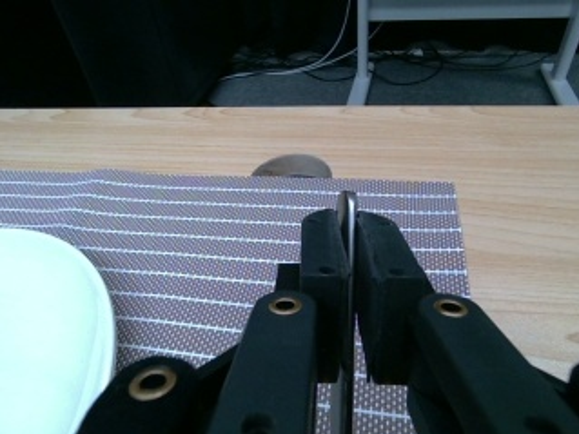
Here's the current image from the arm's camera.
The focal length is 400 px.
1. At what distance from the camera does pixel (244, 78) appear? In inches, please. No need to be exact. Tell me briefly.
The z-distance from the camera to pixel (244, 78) is 69 inches.
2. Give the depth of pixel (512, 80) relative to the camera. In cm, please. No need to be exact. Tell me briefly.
From the viewpoint of this photo, pixel (512, 80) is 145 centimeters away.
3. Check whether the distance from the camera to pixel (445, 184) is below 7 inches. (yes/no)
No
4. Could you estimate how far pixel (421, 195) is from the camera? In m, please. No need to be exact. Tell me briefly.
The range from the camera to pixel (421, 195) is 0.21 meters.
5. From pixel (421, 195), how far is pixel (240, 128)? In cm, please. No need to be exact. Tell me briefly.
Pixel (421, 195) and pixel (240, 128) sit about 14 centimeters from each other.
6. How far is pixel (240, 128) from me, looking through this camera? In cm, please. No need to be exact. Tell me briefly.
In this image, the depth of pixel (240, 128) is roughly 29 centimeters.
